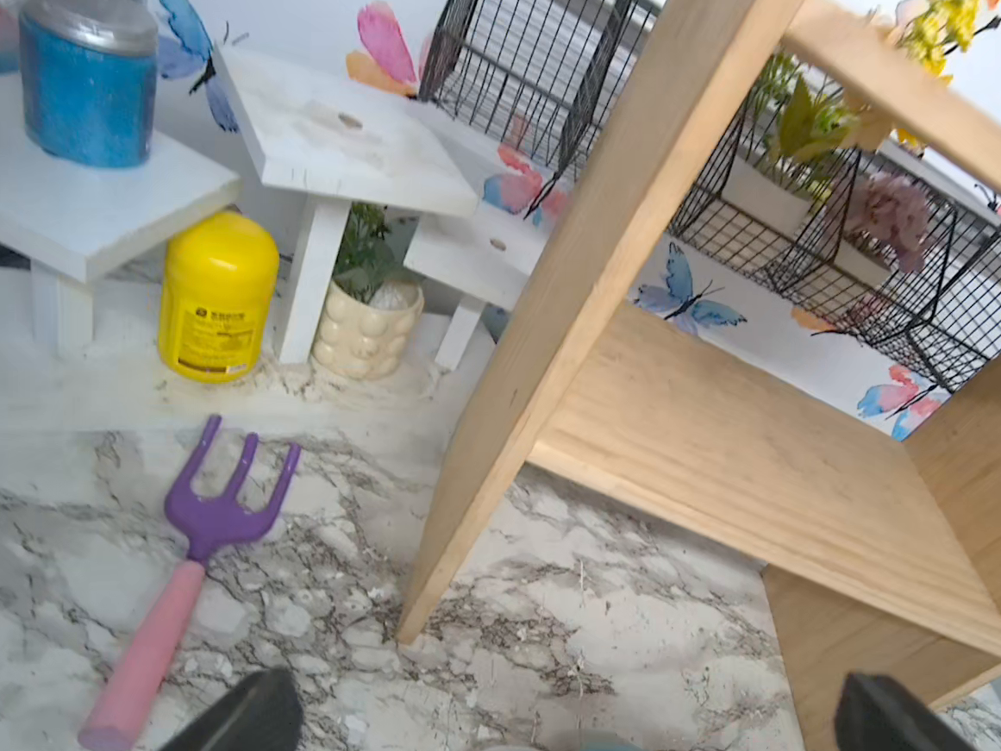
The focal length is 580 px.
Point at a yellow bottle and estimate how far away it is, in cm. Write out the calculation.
Pixel: (223, 257)
Edges: (206, 382), (229, 211)
Apparent size = sqrt((229 - 206)**2 + (382 - 211)**2) = 173 px
True size ~ 12.8 cm
Depth = focal length * true size / apparent size = 580 * 12.8 / 173 = 42.9 cm
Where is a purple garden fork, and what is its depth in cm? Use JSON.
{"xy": [211, 522], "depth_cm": 40.8}
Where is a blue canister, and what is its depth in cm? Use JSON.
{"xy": [85, 30], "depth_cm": 32.4}
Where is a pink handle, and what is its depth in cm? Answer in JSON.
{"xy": [108, 735], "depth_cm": 30.1}
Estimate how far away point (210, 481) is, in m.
0.431
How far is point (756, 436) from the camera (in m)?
0.418
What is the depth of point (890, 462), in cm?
50.5
